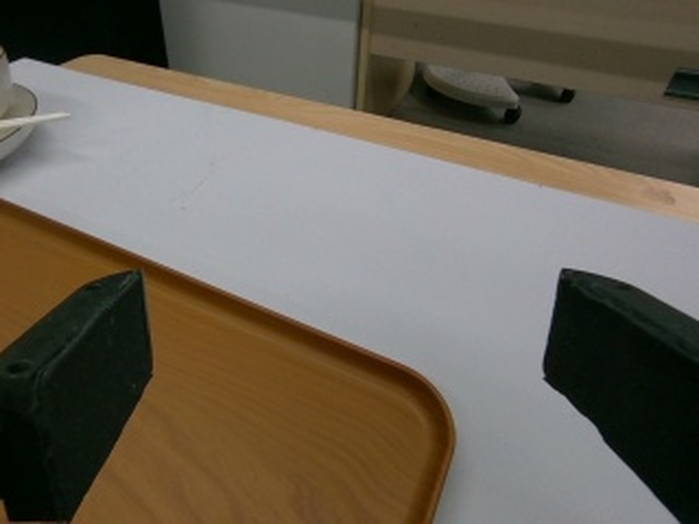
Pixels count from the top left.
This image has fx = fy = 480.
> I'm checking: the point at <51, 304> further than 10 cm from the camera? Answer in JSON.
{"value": true}
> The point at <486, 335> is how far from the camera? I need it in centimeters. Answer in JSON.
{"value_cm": 26.8}
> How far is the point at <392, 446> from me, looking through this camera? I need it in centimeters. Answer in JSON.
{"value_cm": 21.3}
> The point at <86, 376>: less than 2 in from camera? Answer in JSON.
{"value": false}
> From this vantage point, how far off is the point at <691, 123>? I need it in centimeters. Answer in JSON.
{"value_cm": 177.2}
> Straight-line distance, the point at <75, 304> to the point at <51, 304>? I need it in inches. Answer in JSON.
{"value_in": 8.9}
